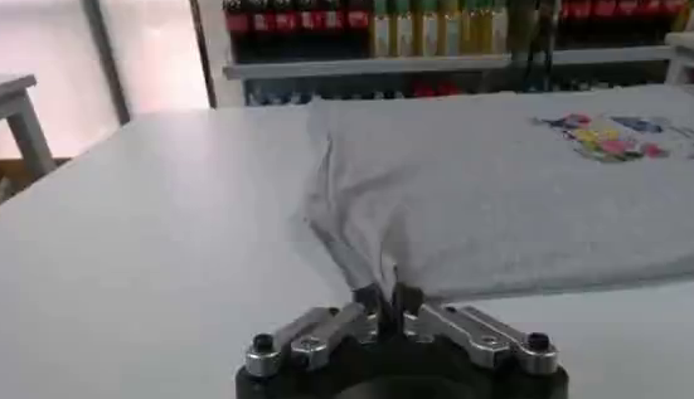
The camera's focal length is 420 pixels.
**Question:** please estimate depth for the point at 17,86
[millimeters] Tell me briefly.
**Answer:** 902 mm or so.

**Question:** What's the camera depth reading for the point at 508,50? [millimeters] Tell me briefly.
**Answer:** 1272 mm.

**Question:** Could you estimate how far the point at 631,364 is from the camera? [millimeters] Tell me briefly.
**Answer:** 177 mm.

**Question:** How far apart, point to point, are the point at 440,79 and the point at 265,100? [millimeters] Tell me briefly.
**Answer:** ~623 mm

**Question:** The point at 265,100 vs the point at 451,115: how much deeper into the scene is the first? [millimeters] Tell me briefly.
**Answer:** About 955 mm.

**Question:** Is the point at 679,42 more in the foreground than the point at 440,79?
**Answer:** Yep.

